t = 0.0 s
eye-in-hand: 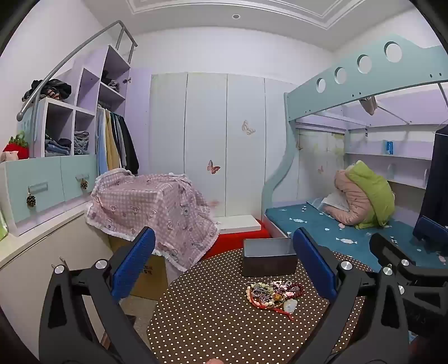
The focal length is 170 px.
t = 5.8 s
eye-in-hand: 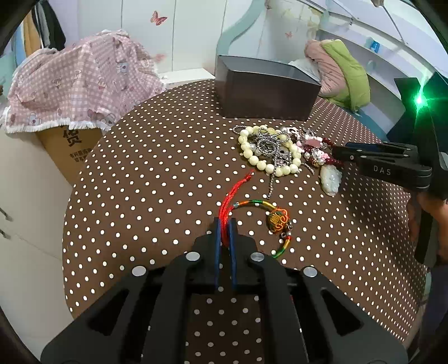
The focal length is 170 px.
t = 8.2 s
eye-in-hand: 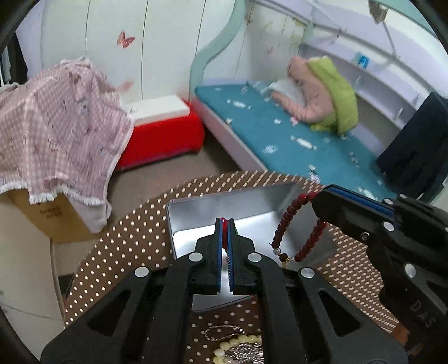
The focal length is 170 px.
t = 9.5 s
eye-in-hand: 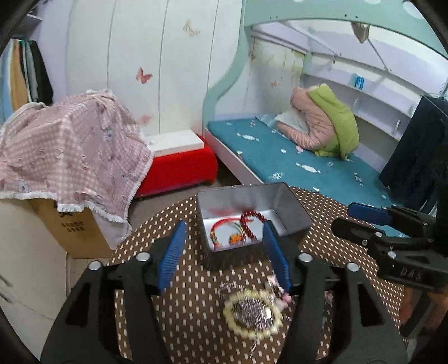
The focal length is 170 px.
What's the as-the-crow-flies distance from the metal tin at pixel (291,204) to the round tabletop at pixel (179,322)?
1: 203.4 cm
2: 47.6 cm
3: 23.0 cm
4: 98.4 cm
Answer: 3
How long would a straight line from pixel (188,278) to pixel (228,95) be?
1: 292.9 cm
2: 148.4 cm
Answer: 2
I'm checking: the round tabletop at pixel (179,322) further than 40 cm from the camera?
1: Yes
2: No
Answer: 2
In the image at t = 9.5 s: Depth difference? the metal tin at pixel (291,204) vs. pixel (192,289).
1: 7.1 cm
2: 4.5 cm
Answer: 1
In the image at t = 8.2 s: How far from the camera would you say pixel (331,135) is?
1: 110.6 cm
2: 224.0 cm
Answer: 1
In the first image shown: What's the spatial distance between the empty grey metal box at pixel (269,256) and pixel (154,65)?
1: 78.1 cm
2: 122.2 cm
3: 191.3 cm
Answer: 3
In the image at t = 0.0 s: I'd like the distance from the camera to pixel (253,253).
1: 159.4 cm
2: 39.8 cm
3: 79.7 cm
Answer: 2
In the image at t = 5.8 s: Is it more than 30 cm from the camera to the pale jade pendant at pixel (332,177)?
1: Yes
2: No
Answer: 2
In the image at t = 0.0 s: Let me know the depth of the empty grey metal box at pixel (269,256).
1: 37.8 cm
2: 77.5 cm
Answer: 1
